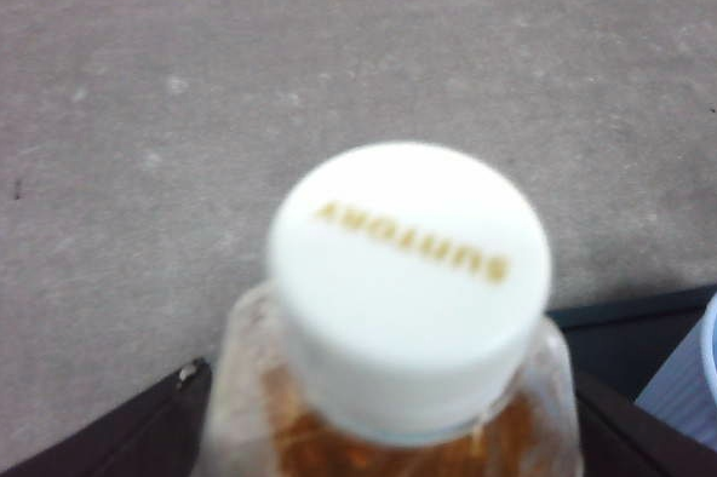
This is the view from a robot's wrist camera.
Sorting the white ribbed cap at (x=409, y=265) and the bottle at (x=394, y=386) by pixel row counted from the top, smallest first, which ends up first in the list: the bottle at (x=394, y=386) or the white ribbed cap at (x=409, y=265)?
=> the white ribbed cap
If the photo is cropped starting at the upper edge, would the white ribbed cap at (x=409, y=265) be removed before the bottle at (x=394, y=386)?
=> yes
